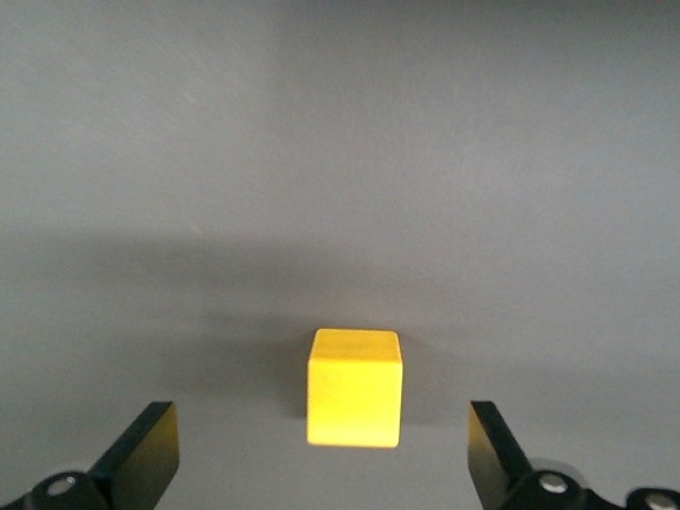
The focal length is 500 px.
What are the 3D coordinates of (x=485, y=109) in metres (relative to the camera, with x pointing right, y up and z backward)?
(0.084, 0.085, -0.286)

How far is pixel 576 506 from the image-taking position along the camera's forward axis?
3.86 inches

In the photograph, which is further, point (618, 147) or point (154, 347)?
point (154, 347)

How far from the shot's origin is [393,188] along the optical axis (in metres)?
0.29

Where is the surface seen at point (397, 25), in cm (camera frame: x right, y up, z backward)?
(3.3, 13.1, -27.8)

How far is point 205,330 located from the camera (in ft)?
1.03

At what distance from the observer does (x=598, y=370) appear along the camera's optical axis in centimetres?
31.3

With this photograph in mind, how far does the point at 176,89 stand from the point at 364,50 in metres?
0.11

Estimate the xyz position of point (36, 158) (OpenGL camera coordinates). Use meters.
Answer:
(-0.181, 0.058, -0.295)

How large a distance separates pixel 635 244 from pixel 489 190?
0.317 feet

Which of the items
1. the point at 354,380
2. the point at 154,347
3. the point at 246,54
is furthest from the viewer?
the point at 154,347

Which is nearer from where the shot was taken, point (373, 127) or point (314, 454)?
point (373, 127)

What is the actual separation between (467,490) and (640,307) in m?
0.16

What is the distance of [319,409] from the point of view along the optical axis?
10.23 inches

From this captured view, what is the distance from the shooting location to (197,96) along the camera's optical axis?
0.942 feet

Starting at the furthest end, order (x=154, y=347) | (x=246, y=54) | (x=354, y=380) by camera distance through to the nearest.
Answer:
(x=154, y=347) > (x=246, y=54) > (x=354, y=380)

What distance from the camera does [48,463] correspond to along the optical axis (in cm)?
33.2

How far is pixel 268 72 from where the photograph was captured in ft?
0.93

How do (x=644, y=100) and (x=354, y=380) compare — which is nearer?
(x=354, y=380)

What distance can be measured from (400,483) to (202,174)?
9.29 inches

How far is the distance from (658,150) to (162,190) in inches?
11.64

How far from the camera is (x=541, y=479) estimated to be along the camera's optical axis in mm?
108

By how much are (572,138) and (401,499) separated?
0.834 ft
